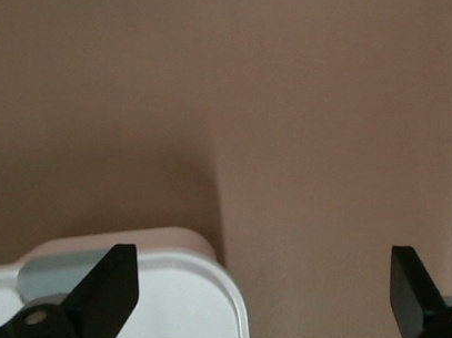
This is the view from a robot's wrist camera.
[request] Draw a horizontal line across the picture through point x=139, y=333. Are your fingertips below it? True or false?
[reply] False.
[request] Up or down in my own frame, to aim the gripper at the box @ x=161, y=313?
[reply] down
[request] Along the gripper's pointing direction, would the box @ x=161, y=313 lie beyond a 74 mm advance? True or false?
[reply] True.
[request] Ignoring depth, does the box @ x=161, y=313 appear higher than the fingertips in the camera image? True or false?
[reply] False.
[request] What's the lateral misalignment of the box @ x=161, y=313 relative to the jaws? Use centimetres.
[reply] 8.2 to the left
